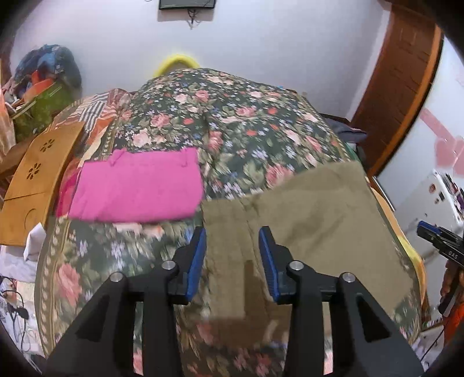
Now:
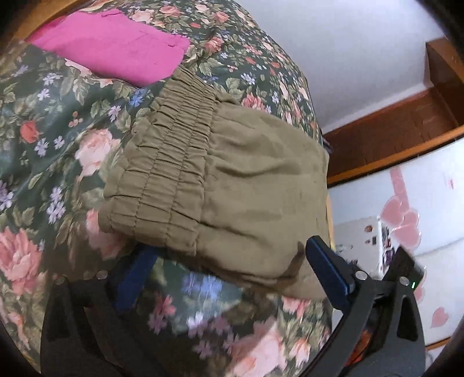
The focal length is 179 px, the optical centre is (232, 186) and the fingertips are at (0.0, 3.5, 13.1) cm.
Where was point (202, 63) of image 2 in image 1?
[217, 164]
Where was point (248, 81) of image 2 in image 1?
[260, 156]
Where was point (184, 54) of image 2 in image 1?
[199, 165]
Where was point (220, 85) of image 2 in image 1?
[242, 179]
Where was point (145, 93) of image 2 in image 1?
[193, 229]
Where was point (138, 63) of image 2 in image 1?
[170, 199]
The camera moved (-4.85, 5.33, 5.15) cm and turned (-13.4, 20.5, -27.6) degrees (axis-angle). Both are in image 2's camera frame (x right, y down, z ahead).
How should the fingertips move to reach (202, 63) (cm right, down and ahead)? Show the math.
Match in image 1: (217, 164)
Lens distortion: too large to triangulate
Depth ≈ 23.6 cm
Right of the camera ≈ -4.9 cm
Down from the camera ≈ -20.1 cm
From the fingertips = (right, down, depth) - fingertips = (-4.9, -20.1, 23.6) - (0.0, 3.5, 13.1) = (-4.9, -23.6, 10.5) cm
Between the fingers? no
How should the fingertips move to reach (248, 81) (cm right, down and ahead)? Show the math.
Match in image 1: (260, 156)
Lens distortion: too large to triangulate
Depth ≈ 27.0 cm
Right of the camera ≈ 2.7 cm
Down from the camera ≈ -18.4 cm
From the fingertips = (right, down, depth) - fingertips = (2.7, -18.4, 27.0) - (0.0, 3.5, 13.1) = (2.7, -21.9, 13.9) cm
Between the fingers? no
